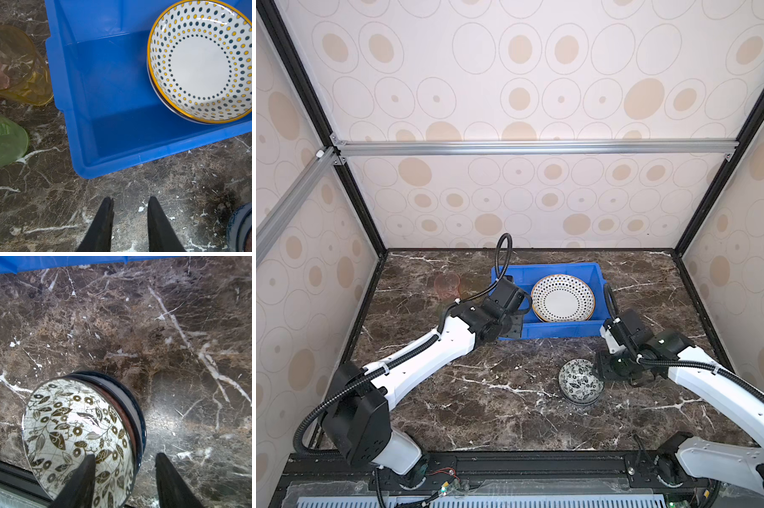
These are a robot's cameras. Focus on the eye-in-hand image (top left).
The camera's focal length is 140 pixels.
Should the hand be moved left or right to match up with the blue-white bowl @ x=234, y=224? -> With respect to the fingers, the blue-white bowl @ x=234, y=224 is located on the right.
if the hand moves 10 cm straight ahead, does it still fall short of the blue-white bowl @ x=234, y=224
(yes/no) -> no
